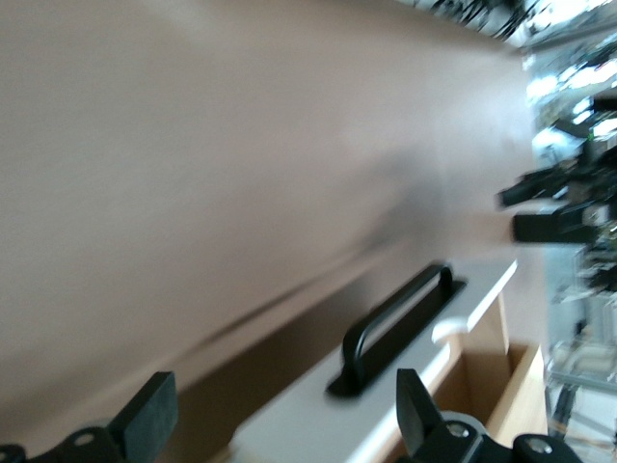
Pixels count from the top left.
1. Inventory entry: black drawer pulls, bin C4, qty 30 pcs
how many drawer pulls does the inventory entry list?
The entry lists 30 pcs.
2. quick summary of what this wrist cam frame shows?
A black two-finger gripper near a pale-fronted wooden drawer with a black handle, next to a broad beige surface with blurry equipment in the background.
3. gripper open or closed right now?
Open, fingers apart
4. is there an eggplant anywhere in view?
No, there's no eggplant in view.
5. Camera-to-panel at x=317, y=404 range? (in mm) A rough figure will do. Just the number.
247
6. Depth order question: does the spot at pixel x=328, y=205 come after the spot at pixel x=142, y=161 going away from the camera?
yep
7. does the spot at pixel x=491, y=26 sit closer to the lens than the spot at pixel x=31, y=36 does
nope
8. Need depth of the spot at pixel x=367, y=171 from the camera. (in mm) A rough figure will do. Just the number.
532
